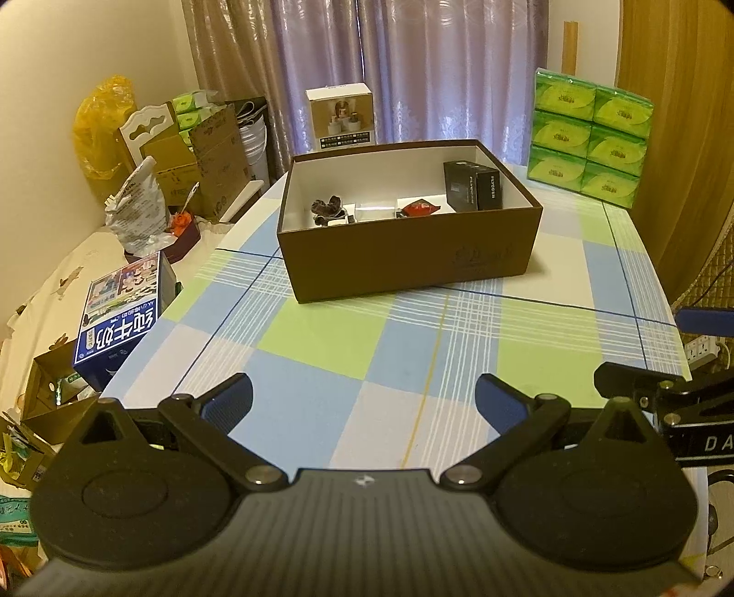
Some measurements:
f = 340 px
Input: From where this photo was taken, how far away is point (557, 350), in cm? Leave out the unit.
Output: 37.7
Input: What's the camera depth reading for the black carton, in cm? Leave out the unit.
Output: 49.9
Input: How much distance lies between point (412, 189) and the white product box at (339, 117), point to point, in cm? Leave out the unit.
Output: 22.5
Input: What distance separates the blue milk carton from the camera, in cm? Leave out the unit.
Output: 55.5
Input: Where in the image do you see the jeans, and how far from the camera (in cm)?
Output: No jeans in this image.
